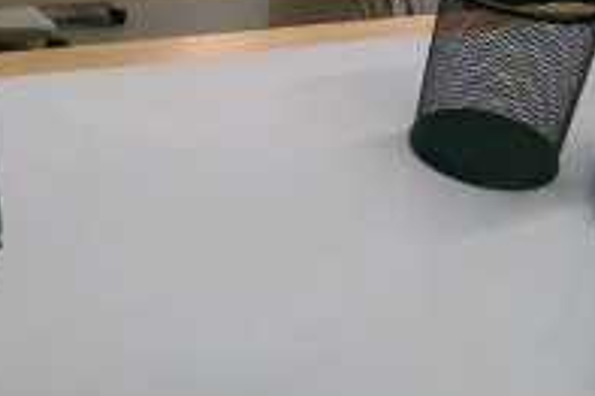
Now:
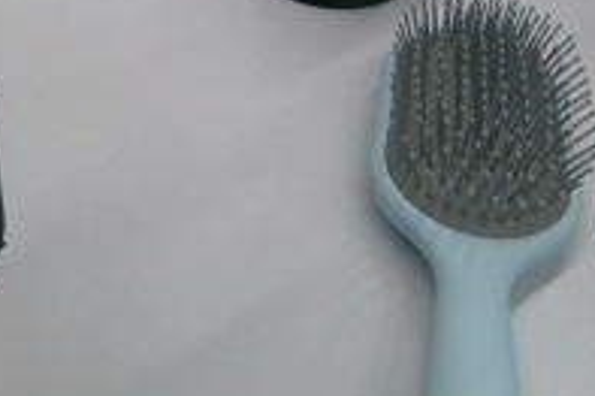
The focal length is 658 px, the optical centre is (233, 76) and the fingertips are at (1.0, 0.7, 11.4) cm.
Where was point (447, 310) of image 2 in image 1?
out of view
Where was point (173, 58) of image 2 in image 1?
[335, 207]
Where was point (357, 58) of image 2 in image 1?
[509, 233]
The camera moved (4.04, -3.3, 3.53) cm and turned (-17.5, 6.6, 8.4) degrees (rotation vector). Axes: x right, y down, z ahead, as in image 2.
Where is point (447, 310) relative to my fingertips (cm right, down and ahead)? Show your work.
Match in image 1: out of view, so can't triangulate
Depth ≈ 18.6 cm
Right of the camera = (x − centre x) × depth / focal length = (447 − 233) × 18.6 / 658 = 6.0 cm
Down from the camera = (y − centre y) × depth / focal length = (310 − 76) × 18.6 / 658 = 6.6 cm
From the fingertips = (right, down, depth) − fingertips = (6.0, 6.6, 18.6) − (1.0, 0.7, 11.4) = (5.0, 5.9, 7.2) cm
Between the fingers? no
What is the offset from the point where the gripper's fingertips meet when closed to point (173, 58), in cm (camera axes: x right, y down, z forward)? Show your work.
Match in image 1: (335, 207)
Lens distortion: small
Without the rotation = (335, 207) rotated by (17.5, -6.6, -8.4) degrees = (260, -6)
Disparity in x = 260 − 173 = 87 px
Pixels from centre = 260 − 233 = 27 px
Depth = (focal length × move right − pixels from centre × move ahead) / disparity = (658 × 4.04 − 27 × 3.53) / 87 = (2658.32 − 95.31) / 87 = 2563.01 / 87 = 29.5 cm
Right of the camera = (x − centre x) × depth / focal length = (173 − 233) × 29.5 / 658 = -2.7 cm
Down from the camera = (y − centre y) × depth / focal length = (58 − 76) × 29.5 / 658 = -0.8 cm
From the fingertips = (right, down, depth) − fingertips = (-2.7, -0.8, 29.5) − (1.0, 0.7, 11.4) = (-3.7, -1.5, 18.1) cm
Between the fingers? no
